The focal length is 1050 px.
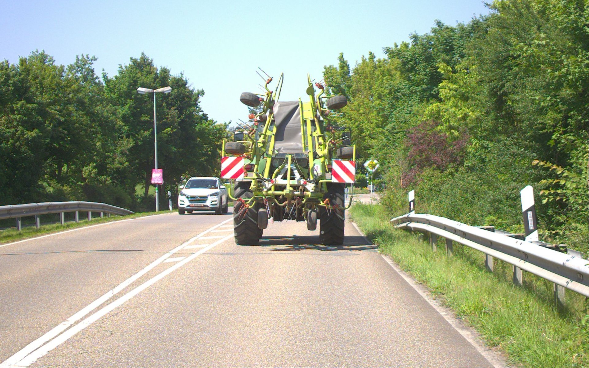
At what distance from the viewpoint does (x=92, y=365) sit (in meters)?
7.90

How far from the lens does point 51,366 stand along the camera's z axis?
7.84 m

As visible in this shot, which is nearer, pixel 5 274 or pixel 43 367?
pixel 43 367

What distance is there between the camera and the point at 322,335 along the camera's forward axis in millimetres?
9383

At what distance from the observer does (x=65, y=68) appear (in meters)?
59.3

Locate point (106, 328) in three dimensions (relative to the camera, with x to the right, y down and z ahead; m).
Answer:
(-1.74, 1.38, 9.86)

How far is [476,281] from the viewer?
524 inches

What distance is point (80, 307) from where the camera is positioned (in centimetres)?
1141

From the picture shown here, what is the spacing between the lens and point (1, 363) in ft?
26.1

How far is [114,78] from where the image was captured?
235 ft

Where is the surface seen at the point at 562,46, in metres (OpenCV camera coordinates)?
(3.94, -1.94, 15.32)

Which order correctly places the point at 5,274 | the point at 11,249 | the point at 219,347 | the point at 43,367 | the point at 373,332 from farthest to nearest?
the point at 11,249, the point at 5,274, the point at 373,332, the point at 219,347, the point at 43,367

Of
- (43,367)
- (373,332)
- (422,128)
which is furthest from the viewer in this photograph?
(422,128)

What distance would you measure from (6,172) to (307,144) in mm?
27374

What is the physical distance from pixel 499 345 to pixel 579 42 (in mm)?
7665

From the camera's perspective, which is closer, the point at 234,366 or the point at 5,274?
the point at 234,366

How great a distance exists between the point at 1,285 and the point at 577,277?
776 cm

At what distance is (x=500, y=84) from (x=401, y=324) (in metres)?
9.15

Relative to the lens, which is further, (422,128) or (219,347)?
(422,128)

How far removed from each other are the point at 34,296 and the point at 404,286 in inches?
185

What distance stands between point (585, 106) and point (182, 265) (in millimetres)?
6661

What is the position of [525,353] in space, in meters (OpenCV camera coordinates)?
(1.77, 1.30, 7.96)

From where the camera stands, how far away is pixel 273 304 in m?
11.8
